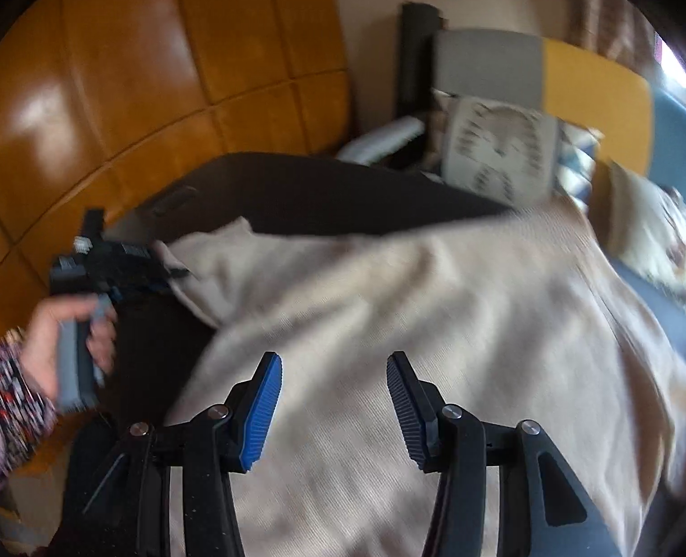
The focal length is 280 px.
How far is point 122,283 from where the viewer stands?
226mm

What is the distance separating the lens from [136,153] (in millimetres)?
601

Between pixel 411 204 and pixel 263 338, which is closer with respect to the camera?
pixel 263 338

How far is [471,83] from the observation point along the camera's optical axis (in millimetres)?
642

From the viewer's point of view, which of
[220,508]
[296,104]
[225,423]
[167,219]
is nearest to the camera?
[220,508]

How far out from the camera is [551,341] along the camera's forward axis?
17.9 centimetres

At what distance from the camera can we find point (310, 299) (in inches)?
9.40

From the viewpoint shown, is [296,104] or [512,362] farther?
[296,104]

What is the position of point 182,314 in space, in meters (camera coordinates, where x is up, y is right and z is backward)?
(-0.041, -0.188, -0.286)

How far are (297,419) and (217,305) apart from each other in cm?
15.7

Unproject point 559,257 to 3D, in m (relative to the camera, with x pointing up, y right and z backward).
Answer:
(0.024, 0.227, -0.225)

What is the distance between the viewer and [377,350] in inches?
8.06

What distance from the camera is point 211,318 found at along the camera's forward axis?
10.22 inches

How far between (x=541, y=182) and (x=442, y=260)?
1.878 ft

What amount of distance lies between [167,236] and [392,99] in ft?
3.747

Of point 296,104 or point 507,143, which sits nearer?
point 507,143

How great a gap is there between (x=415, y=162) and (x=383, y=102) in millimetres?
531

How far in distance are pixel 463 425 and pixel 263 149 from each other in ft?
3.690

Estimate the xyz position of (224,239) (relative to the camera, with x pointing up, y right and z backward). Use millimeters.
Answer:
(54, -163, -356)

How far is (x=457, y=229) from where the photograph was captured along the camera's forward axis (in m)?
0.254

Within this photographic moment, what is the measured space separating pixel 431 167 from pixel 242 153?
22.33 inches

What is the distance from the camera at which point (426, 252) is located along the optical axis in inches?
9.57

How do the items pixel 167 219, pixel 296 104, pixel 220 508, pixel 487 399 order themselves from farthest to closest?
pixel 296 104, pixel 167 219, pixel 487 399, pixel 220 508
